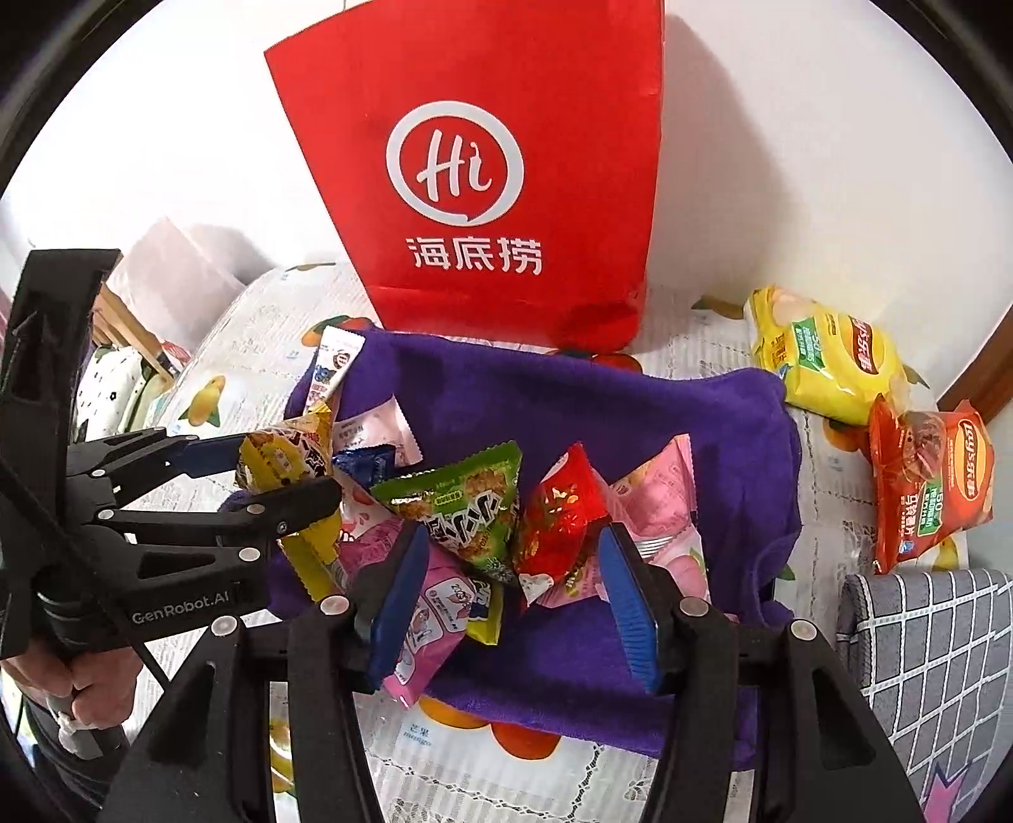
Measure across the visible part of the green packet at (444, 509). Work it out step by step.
Physical size ≈ 6.2 cm
Edge pixels: (388, 507), (517, 512)
Size in the image = √((517 - 388)² + (512 - 507)²) = 129 px
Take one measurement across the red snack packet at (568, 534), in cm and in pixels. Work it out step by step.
Physical size ≈ 3.7 cm
Edge pixels: (529, 502), (590, 553)
Size in the image = √((590 - 529)² + (553 - 502)²) = 80 px
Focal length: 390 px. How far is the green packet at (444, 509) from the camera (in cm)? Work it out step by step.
Depth = focal length × physical size / size in the image = 390 × 6.2 / 129 = 18.7 cm
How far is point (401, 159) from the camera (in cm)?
18.2
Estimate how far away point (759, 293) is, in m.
0.270
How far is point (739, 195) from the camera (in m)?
0.235
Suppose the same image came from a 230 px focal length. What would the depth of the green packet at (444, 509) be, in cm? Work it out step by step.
Depth = focal length × physical size / size in the image = 230 × 6.2 / 129 = 11.1 cm
